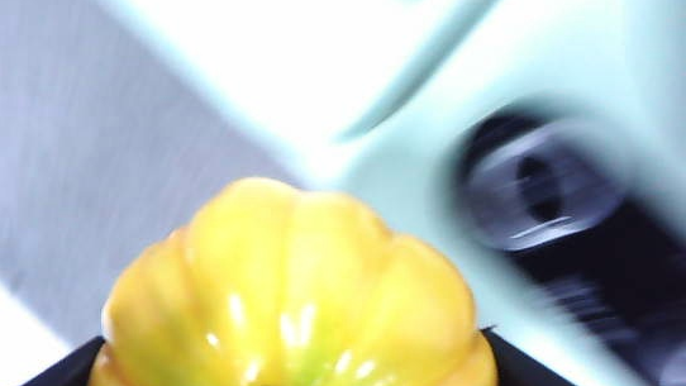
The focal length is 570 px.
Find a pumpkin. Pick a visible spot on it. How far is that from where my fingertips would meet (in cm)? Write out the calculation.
Where the fingertips would meet: pixel (295, 353), depth: about 12.3 cm
Pumpkin: pixel (294, 358), depth: about 9.3 cm
Forward = object depth - fingertip depth = 9.3 - 12.3 = -3.0 cm
Right of the fingertips: about 0.0 cm
Down from the fingertips: about -0.6 cm
Distance = sqrt(forward^2 + right^2 + down^2) = sqrt((-3.0)^2 + 0.0^2 + (-0.6)^2) = 3.1 cm
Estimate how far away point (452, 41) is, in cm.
18.6
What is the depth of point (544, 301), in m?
0.191
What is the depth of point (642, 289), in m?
0.185
